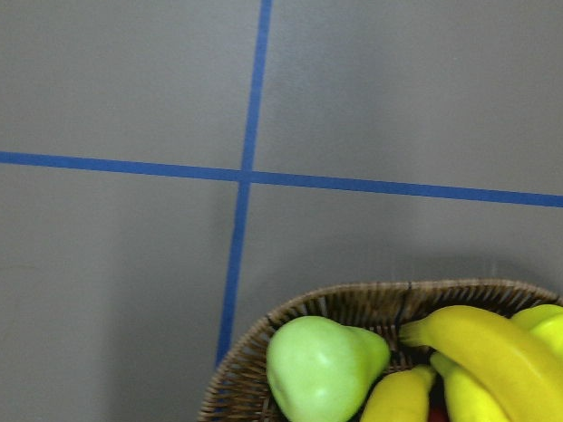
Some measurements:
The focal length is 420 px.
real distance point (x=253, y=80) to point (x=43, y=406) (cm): 31.5
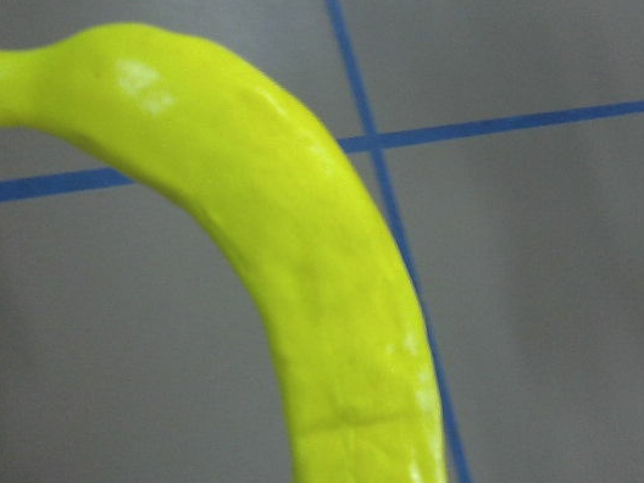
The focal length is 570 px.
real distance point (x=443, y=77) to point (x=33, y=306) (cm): 29.6
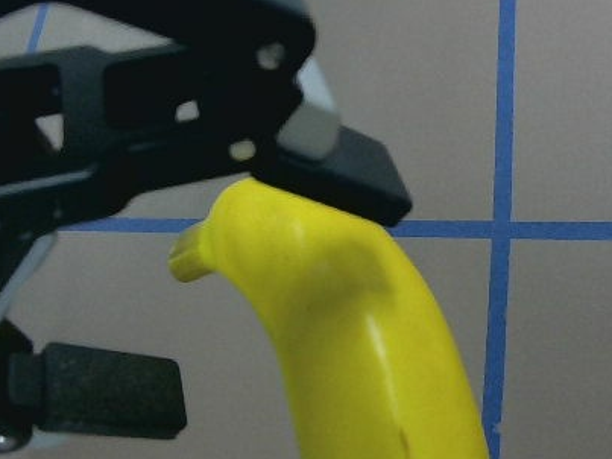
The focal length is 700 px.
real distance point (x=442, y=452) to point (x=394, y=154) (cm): 29.3
